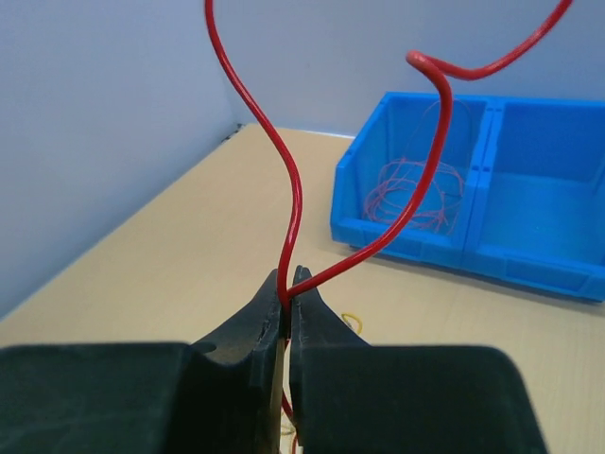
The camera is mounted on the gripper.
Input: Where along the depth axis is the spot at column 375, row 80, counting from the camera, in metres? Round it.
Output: 0.60 m
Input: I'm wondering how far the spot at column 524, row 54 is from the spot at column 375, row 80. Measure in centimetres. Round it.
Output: 21 cm
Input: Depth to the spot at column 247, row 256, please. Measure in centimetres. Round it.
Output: 51 cm
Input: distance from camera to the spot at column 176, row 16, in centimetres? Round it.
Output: 65 cm
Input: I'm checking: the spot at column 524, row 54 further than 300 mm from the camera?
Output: Yes
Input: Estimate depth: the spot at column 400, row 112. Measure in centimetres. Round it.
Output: 55 cm
